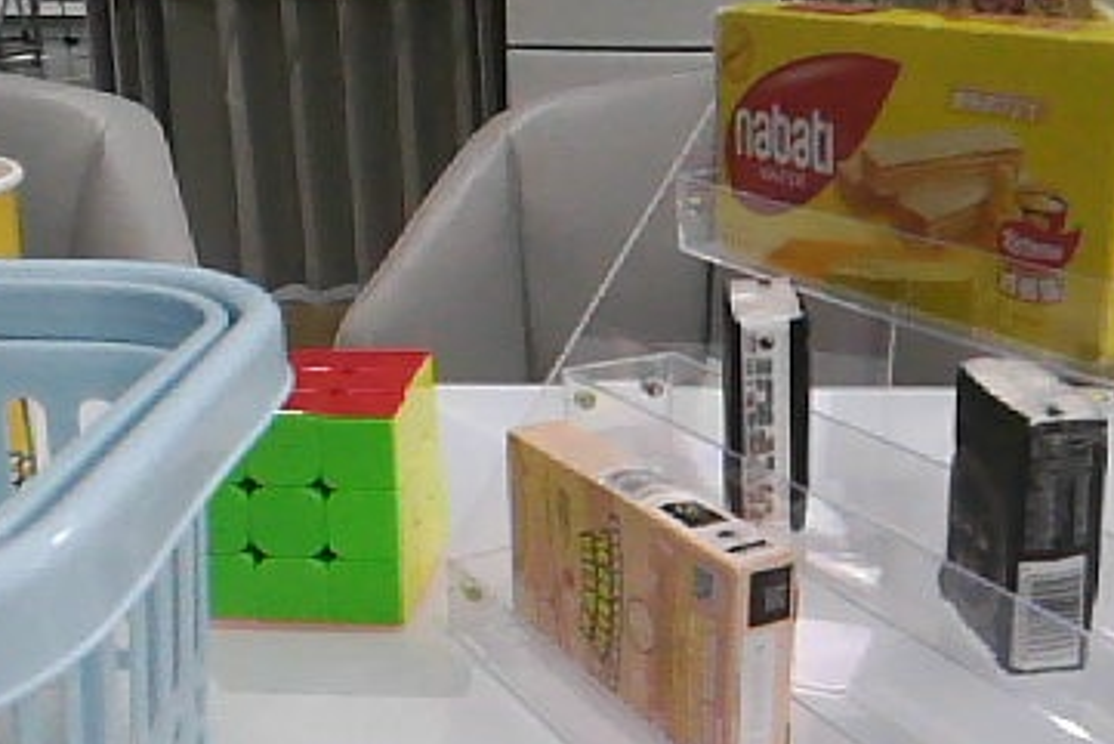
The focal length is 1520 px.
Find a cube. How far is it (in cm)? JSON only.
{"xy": [331, 486], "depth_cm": 59.2}
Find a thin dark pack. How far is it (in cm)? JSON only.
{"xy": [763, 409], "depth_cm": 49.5}
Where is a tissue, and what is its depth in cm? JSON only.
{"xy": [1022, 514], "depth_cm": 40.4}
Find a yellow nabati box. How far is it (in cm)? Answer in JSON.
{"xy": [970, 87], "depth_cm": 45.6}
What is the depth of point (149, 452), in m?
0.263
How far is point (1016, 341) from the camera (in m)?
0.464
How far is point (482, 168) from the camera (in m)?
1.060
